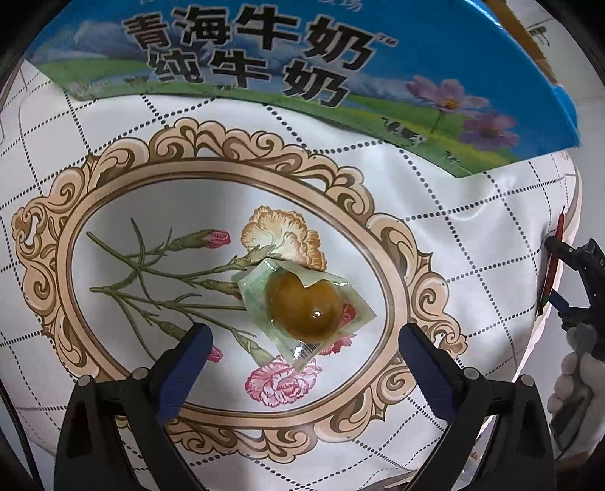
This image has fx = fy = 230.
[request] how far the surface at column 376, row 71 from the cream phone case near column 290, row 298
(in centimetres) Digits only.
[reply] no cream phone case visible
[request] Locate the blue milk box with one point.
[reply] column 303, row 67
